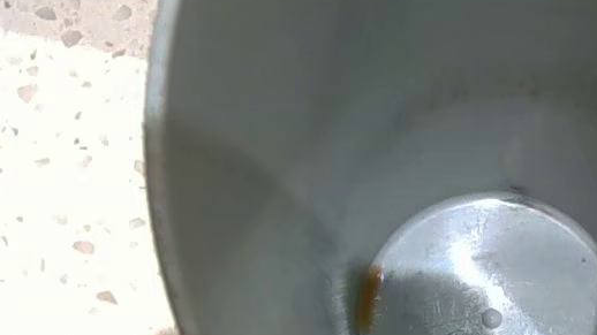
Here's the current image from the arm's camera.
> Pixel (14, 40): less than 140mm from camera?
no
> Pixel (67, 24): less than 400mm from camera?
yes
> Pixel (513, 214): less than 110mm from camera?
no
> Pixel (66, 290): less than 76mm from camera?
no
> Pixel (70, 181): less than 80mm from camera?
no
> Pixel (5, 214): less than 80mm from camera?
no
